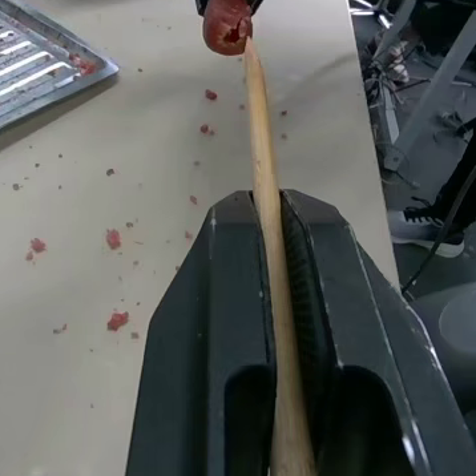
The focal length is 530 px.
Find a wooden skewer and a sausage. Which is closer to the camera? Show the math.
Wooden skewer: pixel (291, 472), depth ~ 6.4 cm
Sausage: pixel (226, 21), depth ~ 19.1 cm
Compare the depths: 6.4 < 19.1
Closer to the camera: wooden skewer
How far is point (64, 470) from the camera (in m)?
0.153
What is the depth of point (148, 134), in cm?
27.8
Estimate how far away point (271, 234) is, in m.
0.087
